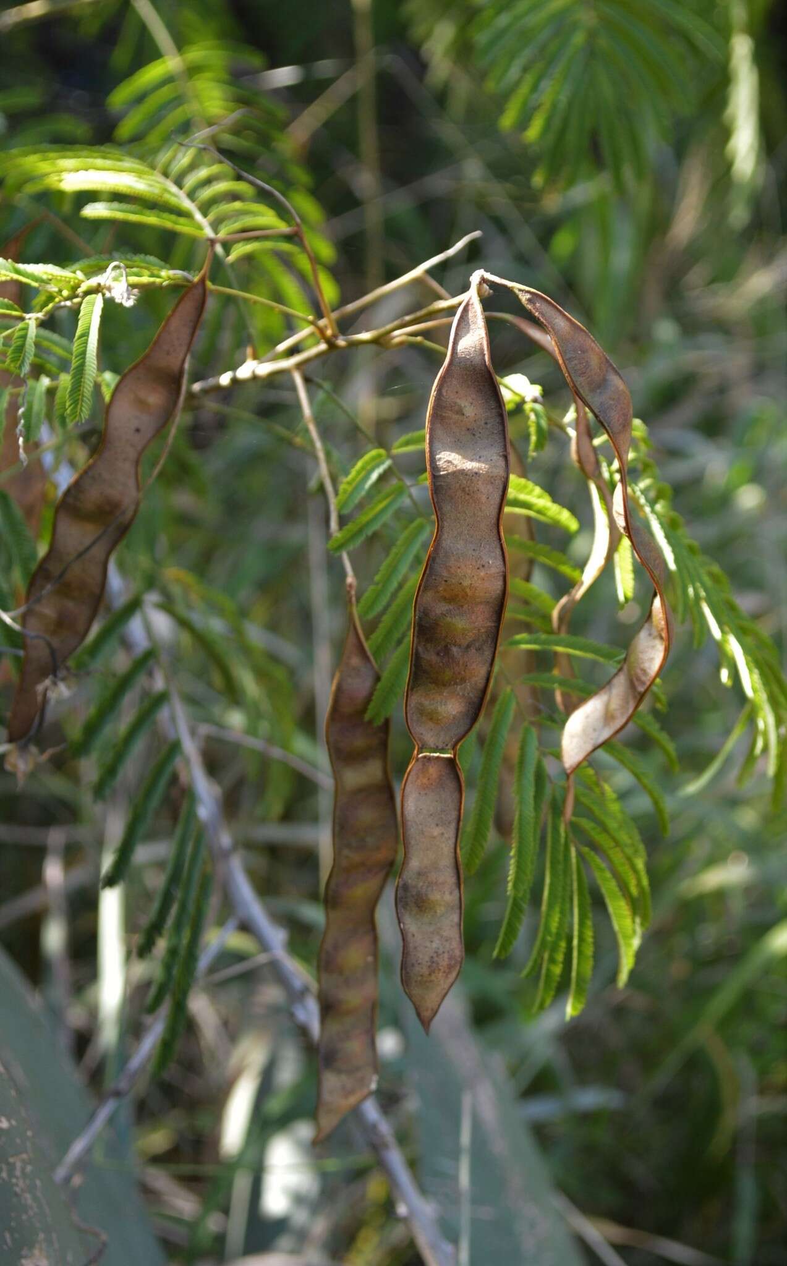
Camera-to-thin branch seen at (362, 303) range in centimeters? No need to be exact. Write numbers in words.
twenty-four centimetres
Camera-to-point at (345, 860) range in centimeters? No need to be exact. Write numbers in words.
twenty-four centimetres
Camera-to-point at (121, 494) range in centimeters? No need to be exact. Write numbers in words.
twenty-four centimetres
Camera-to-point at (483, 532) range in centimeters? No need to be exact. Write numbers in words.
twenty-one centimetres
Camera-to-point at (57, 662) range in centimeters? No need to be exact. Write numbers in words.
twenty-five centimetres
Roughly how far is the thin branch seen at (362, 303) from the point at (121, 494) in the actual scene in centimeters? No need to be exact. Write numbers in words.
four centimetres
